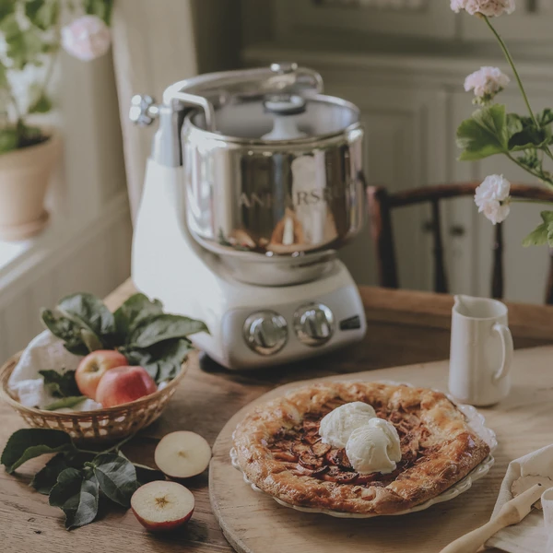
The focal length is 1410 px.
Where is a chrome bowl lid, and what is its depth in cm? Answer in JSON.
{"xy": [269, 118], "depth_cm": 177.7}
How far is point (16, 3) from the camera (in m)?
2.078
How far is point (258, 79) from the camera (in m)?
1.778
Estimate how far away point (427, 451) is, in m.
1.455
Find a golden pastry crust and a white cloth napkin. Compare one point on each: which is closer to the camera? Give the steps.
Golden pastry crust: at (331, 473), depth ~ 142.1 cm
White cloth napkin: at (43, 360), depth ~ 161.6 cm
Comparison: 142.1 < 161.6
Closer: golden pastry crust
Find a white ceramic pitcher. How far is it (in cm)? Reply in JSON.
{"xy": [479, 351], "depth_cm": 157.1}
